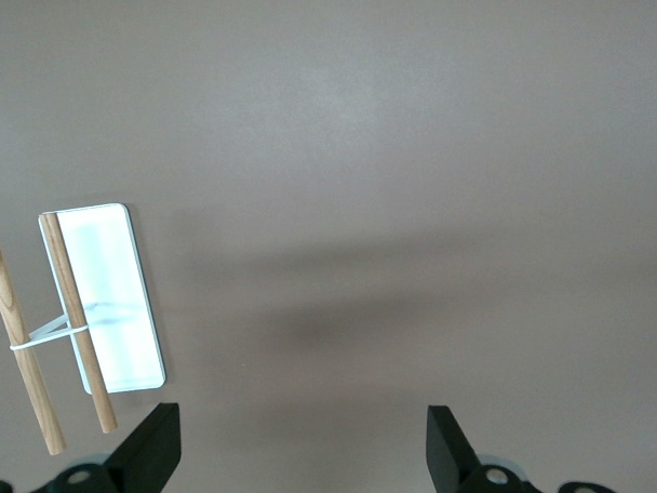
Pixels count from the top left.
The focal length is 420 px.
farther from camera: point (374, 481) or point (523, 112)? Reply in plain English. Between point (374, 481) and point (523, 112), the one lying at greater depth is point (374, 481).
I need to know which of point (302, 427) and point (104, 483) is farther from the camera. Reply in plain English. As for point (302, 427) and point (104, 483), the farther away is point (302, 427).
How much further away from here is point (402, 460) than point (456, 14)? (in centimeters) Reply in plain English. Relative to the camera, point (402, 460) is deeper than point (456, 14) by 10.0 cm.
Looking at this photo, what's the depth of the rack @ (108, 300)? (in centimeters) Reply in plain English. In this image, the depth of the rack @ (108, 300) is roughly 51.7 cm.
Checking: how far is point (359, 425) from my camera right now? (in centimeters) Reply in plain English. The depth at point (359, 425) is 54.2 cm.
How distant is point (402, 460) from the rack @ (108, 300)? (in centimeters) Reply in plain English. The 3D distance between the rack @ (108, 300) and point (402, 460) comes to 43.2 cm.
